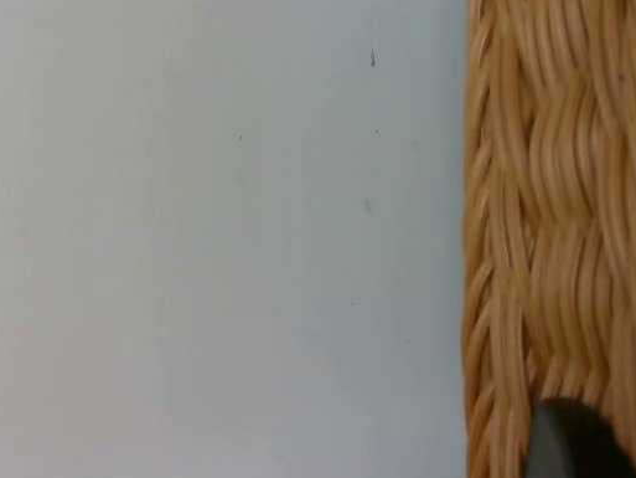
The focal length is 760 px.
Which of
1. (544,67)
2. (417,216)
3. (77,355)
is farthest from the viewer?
(417,216)

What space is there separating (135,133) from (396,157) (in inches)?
4.22

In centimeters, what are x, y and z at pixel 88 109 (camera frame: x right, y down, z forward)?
(-7.3, -4.1, 24.4)

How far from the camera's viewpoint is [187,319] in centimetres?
25.7

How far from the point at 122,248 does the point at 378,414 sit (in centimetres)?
11.7

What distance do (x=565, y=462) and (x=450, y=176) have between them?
0.760 feet

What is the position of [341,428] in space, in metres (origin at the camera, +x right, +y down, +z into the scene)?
(0.009, 0.071, 0.286)

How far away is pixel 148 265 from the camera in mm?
251

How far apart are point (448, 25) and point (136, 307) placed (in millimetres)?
176

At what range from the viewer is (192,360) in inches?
10.13

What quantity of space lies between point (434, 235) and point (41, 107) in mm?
159

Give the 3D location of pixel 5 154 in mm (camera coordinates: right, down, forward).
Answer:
(-93, -25, 231)

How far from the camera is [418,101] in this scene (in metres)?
0.315

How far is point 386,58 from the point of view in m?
0.307

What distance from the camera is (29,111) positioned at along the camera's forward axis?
0.235 m

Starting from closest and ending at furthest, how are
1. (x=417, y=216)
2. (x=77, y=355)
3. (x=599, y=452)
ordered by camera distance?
(x=599, y=452) < (x=77, y=355) < (x=417, y=216)

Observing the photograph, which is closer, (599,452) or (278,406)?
(599,452)

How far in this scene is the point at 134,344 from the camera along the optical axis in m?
0.247

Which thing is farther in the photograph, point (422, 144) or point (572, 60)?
point (422, 144)

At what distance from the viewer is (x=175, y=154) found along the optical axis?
25.8 centimetres

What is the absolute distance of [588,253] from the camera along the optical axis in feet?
0.382

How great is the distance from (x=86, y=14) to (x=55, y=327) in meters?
0.099
